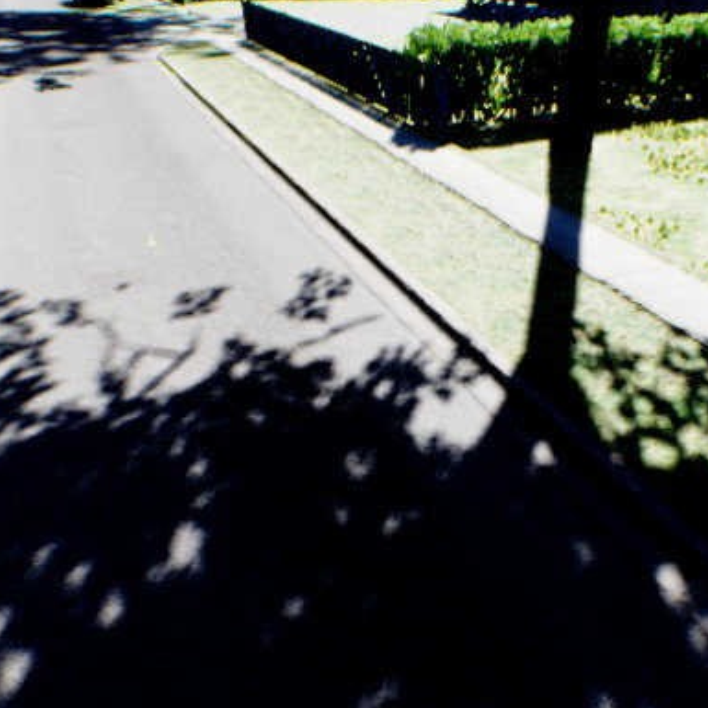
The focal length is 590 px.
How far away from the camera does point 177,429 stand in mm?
5156

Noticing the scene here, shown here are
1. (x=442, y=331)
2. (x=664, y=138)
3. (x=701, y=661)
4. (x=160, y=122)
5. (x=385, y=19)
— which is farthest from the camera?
(x=385, y=19)

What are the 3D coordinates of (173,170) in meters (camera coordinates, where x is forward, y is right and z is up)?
(11.29, -3.02, 3.09)

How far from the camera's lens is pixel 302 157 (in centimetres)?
1145

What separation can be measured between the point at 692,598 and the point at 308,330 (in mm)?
4444

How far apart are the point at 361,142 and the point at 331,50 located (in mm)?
6030

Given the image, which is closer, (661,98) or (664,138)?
(664,138)

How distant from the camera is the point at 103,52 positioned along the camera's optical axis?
22.1 metres

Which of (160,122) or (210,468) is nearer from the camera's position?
(210,468)

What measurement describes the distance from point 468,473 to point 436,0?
4378 centimetres

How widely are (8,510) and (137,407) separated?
1298mm

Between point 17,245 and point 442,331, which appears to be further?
point 17,245

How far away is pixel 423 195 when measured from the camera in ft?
31.4

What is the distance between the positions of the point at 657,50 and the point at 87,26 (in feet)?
75.8

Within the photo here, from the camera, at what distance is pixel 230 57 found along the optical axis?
68.1 ft

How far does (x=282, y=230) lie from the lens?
883 centimetres

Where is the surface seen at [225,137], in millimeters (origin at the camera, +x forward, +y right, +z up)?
(13151, -2495, 4296)

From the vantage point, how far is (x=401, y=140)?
1235 centimetres

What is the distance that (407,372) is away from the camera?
18.7ft

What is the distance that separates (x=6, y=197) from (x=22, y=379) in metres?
5.42

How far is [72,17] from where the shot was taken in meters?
30.4

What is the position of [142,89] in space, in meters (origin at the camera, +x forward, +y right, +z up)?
(17.20, -5.28, 6.67)

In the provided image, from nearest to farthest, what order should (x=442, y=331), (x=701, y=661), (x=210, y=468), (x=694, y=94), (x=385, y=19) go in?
(x=701, y=661)
(x=210, y=468)
(x=442, y=331)
(x=694, y=94)
(x=385, y=19)
